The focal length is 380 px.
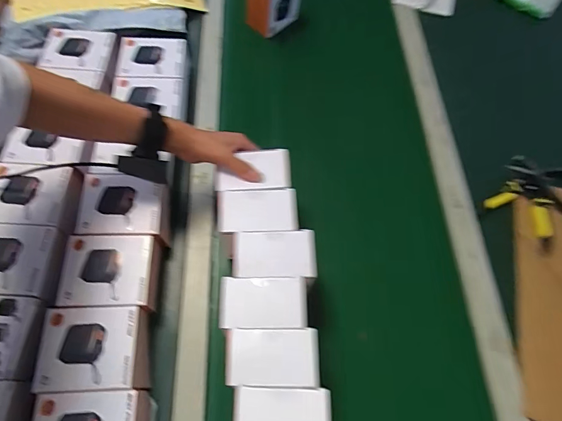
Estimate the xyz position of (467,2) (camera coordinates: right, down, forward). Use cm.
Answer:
(41.4, -46.6, 87.0)

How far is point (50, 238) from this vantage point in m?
0.500

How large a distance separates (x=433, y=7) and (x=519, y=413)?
798 millimetres

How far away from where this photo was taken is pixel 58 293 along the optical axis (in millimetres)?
470

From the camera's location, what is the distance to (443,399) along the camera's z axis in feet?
1.676

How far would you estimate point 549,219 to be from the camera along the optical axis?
64.4 centimetres

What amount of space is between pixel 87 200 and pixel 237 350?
305 mm

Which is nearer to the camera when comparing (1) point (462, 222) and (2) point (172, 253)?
(2) point (172, 253)

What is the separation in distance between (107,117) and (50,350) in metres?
0.290

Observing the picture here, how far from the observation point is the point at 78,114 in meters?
0.421

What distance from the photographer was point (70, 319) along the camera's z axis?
1.504ft

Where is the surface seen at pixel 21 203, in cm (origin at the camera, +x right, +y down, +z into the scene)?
(-36.8, -1.0, 51.6)

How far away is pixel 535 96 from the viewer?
3.110 ft

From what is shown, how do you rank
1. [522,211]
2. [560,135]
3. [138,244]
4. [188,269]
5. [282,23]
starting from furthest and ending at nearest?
[560,135] > [282,23] > [522,211] > [188,269] > [138,244]

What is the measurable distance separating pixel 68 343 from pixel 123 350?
66mm

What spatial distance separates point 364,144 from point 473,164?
0.322 meters

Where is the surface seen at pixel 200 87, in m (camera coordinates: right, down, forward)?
(-0.170, -0.259, 0.783)

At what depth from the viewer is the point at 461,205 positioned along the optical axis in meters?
0.661

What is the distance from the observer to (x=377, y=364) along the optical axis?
538mm

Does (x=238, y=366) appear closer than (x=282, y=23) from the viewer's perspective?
Yes

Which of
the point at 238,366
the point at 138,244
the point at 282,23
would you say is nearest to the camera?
the point at 238,366

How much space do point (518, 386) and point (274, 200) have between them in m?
0.417
